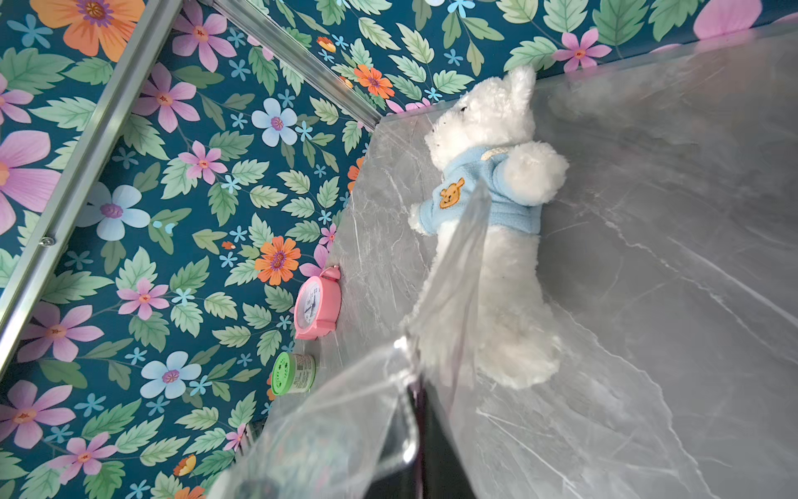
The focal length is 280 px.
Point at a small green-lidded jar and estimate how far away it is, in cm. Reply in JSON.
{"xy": [292, 371], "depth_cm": 50.3}
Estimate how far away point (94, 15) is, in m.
0.401
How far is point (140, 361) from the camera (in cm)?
51.3
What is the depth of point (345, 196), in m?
0.713
